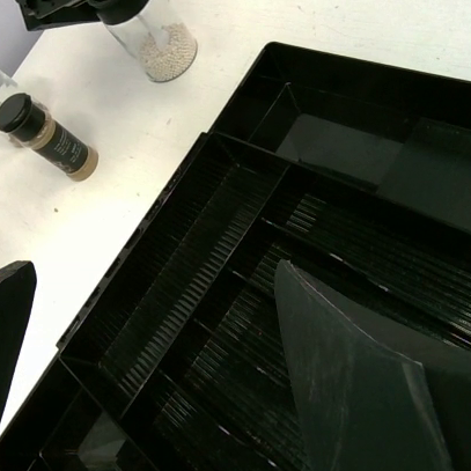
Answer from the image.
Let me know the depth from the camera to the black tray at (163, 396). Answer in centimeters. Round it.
Estimated at 33 centimeters.

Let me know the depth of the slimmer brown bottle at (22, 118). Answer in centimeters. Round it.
Maybe 40 centimeters.

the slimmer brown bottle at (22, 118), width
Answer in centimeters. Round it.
About 3 centimeters.

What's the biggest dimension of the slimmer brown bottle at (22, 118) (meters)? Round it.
Best guess, 0.11 meters.

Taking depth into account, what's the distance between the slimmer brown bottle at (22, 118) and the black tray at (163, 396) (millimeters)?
Straight line: 265 millimeters.

